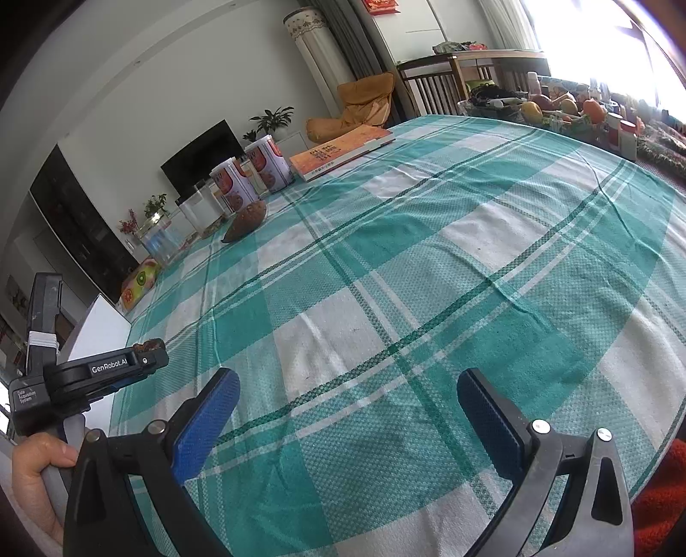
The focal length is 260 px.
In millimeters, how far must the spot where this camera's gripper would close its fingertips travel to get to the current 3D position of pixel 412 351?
49

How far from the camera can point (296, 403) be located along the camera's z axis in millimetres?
163

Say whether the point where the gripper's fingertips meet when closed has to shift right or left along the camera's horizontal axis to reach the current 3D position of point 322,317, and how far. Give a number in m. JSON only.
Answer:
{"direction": "left", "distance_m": 0.021}

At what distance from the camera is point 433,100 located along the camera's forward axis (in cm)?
169.5

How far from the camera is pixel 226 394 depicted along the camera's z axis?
96 millimetres

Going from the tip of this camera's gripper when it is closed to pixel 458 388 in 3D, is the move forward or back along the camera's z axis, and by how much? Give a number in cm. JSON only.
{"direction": "back", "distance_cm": 2.5}

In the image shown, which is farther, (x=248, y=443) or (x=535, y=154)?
(x=535, y=154)

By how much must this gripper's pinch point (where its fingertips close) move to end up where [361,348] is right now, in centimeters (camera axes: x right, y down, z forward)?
(0.8, 0.0, 4.7)

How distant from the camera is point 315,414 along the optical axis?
15.3 centimetres

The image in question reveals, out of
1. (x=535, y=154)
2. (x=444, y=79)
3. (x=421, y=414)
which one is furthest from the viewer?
(x=444, y=79)

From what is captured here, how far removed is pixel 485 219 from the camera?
0.212 metres

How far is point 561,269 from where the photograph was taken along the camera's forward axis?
0.144 metres

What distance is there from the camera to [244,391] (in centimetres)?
18.8

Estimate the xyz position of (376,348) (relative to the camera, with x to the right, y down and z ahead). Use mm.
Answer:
(19, 35, 171)

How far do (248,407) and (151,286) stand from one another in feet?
1.672

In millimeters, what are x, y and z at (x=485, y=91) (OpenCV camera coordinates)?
(432, -640, 556)

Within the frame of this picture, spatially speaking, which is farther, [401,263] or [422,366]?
[401,263]

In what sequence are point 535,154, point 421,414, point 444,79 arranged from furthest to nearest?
point 444,79, point 535,154, point 421,414

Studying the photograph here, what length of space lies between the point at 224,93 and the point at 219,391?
312.5cm

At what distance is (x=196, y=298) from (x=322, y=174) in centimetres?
31.5

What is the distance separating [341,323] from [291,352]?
0.147 feet

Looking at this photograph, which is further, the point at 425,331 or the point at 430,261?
the point at 430,261

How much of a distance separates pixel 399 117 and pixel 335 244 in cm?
241.9

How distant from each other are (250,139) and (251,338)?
9.303 feet

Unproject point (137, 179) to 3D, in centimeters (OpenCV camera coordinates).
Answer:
(-236.3, -130.4, 205.5)

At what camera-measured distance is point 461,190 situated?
0.259 m

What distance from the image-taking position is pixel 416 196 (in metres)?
0.281
